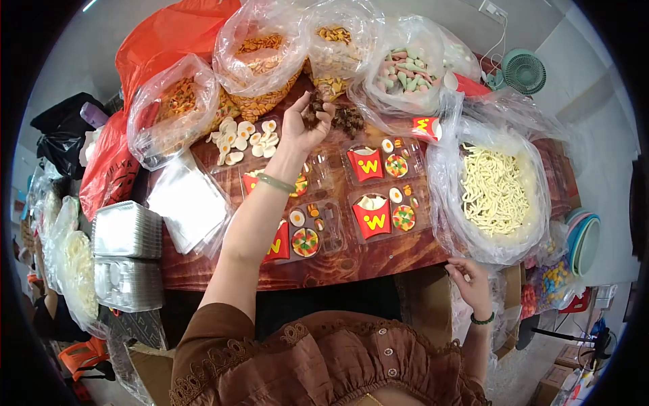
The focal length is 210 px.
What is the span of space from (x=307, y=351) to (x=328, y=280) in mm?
242

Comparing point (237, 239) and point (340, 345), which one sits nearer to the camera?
point (340, 345)

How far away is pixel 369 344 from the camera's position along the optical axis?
0.235 meters

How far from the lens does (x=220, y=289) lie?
23.9cm

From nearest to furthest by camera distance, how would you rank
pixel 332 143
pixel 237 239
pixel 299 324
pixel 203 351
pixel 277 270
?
pixel 203 351 → pixel 299 324 → pixel 237 239 → pixel 277 270 → pixel 332 143

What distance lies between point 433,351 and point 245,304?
0.280m

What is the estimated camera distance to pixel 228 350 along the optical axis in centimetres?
13.9

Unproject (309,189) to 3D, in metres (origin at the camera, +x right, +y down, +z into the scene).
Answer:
(-0.044, -0.039, 0.447)

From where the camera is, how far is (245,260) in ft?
0.986

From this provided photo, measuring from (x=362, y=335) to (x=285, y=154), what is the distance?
0.305m

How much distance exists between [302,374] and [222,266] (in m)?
0.204

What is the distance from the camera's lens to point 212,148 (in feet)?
1.520

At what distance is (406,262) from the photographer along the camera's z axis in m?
0.434

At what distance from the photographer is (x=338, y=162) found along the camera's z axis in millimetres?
471

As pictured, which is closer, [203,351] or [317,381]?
[203,351]

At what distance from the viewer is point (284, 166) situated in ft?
1.084

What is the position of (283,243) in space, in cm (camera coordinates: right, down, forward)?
(-9.4, 7.4, 41.2)

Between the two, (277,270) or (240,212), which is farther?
(277,270)

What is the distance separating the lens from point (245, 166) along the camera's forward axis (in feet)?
1.500

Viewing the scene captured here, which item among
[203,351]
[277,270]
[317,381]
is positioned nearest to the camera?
[203,351]

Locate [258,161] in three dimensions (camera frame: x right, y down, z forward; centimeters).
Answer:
(-16.9, -10.8, 46.5)

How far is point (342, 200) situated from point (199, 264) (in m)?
0.373

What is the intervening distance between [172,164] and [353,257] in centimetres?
52.6
